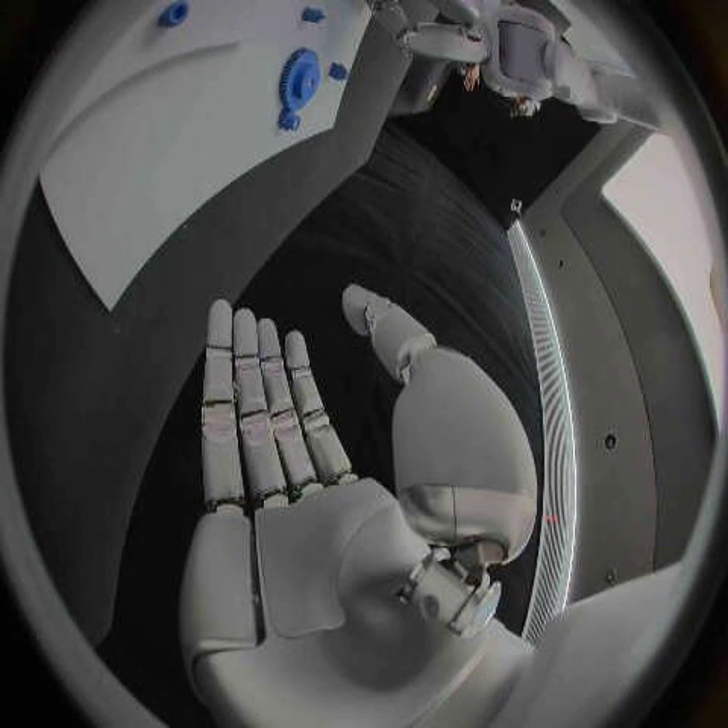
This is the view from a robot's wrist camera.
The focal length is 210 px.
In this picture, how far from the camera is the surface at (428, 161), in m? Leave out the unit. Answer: 1.690
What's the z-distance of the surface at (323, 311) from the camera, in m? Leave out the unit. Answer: 0.719
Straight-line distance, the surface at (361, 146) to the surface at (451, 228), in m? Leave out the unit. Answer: 1.137
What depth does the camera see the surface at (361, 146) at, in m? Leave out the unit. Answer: 0.481
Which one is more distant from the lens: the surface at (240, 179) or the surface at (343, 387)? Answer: surface at (343, 387)
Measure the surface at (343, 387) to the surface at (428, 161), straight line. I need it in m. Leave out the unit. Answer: 2.195
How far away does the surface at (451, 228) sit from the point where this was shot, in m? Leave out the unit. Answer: 1.335
